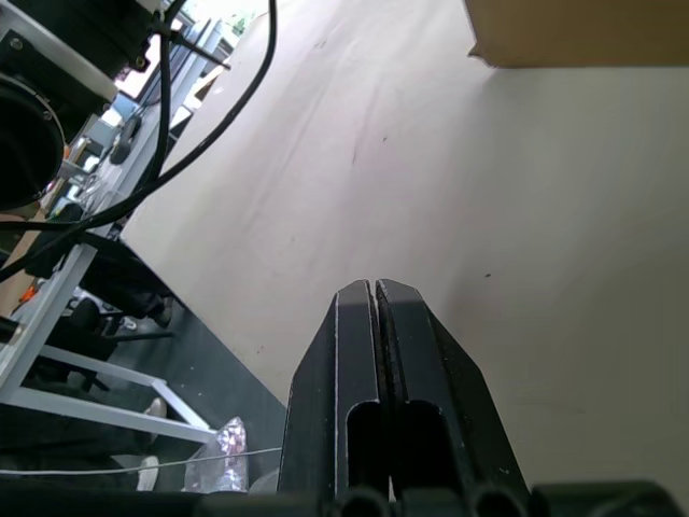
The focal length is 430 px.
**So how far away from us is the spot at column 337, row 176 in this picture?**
23.9 cm

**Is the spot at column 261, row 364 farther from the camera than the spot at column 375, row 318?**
Yes

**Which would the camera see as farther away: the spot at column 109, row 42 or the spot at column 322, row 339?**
The spot at column 109, row 42

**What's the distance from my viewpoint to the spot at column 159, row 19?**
22.4 cm

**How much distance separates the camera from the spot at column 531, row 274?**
13.4 cm

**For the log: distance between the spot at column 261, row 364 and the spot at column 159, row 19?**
19.0 cm

